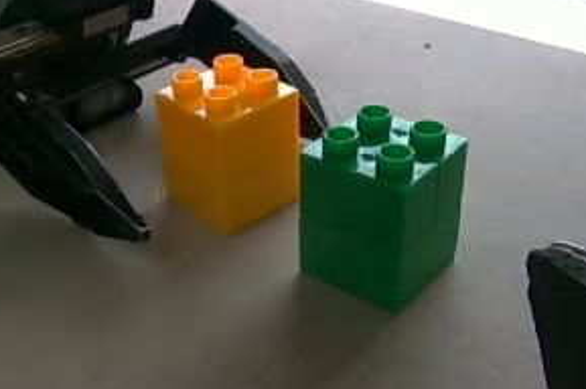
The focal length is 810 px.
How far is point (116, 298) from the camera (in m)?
0.238
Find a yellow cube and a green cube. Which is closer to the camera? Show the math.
Yellow cube: pixel (228, 116), depth ≈ 24.1 cm
Green cube: pixel (382, 175), depth ≈ 20.1 cm
Comparison: 20.1 < 24.1
Answer: green cube
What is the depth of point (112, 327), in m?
0.228
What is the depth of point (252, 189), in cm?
25.5
